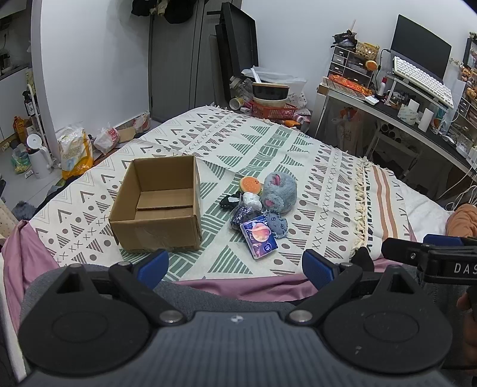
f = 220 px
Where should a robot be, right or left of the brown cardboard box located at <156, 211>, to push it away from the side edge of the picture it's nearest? Left.
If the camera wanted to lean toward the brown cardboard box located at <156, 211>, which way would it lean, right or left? Left.
